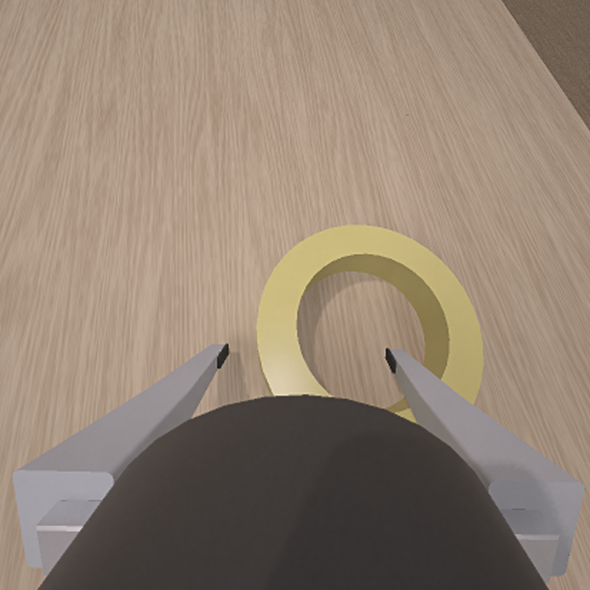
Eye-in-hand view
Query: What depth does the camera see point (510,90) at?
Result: It's about 25.7 cm away.
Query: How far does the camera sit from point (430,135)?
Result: Around 22.4 cm.
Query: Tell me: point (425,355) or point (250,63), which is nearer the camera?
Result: The nearer one is point (425,355).
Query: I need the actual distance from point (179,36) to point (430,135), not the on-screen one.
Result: roughly 21.3 cm
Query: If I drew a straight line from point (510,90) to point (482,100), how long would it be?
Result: They're about 4.2 cm apart.
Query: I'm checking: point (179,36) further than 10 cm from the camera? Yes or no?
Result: yes
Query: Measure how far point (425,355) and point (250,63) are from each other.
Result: ~24.8 cm
